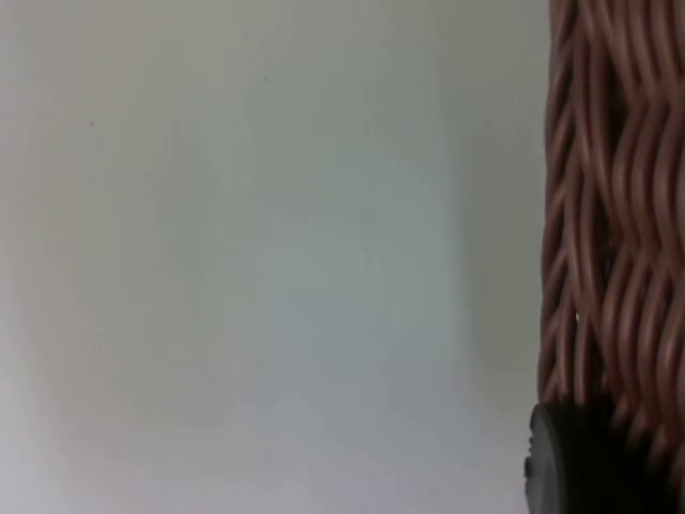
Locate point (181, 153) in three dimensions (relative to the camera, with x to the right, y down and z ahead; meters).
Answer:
(-0.057, -0.040, 0.226)

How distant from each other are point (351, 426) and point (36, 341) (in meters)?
0.12

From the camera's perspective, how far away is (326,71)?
241 mm

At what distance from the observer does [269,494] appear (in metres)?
0.26

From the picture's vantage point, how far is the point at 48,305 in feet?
0.72

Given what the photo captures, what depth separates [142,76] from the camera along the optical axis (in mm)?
217

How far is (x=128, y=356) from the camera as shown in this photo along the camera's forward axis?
231mm

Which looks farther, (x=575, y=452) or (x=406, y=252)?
(x=406, y=252)

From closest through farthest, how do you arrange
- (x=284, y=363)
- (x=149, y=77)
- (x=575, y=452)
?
(x=575, y=452) → (x=149, y=77) → (x=284, y=363)

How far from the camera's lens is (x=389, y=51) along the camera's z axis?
0.25 metres

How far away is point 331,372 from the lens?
0.26m

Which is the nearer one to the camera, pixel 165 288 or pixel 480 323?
pixel 165 288

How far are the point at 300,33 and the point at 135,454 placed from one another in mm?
162

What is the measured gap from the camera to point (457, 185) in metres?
0.27

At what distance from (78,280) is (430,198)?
0.14m

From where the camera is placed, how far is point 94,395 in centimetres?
22.9

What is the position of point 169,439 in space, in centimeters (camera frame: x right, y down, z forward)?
(-6.5, 6.3, 24.2)

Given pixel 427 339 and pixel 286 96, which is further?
pixel 427 339

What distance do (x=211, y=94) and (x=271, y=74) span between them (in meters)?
0.02

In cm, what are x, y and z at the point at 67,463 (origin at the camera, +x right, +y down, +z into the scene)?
(-9.7, 6.7, 23.0)

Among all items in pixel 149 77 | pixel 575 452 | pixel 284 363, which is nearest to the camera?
pixel 575 452

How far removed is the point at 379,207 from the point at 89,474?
0.14 m
